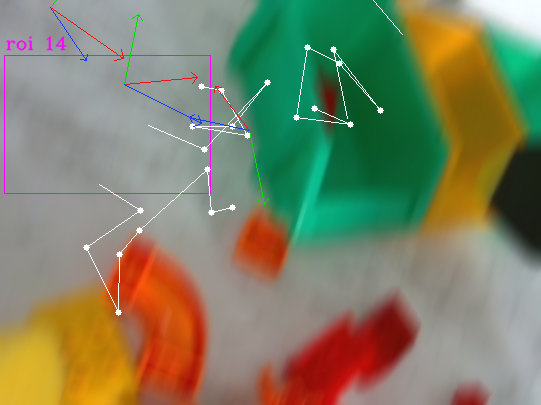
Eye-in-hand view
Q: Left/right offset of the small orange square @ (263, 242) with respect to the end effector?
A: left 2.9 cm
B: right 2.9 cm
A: A
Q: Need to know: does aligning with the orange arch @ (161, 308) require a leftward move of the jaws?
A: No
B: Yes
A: B
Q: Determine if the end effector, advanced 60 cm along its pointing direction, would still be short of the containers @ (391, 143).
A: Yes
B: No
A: B
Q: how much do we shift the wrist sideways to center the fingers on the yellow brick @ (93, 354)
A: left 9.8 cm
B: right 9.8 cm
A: A
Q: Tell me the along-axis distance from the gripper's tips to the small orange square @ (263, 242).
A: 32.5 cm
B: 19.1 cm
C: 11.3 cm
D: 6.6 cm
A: B
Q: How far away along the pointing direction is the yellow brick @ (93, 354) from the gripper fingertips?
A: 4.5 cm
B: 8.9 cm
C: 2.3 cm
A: B
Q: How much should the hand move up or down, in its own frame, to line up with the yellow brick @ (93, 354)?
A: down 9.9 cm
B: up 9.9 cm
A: A
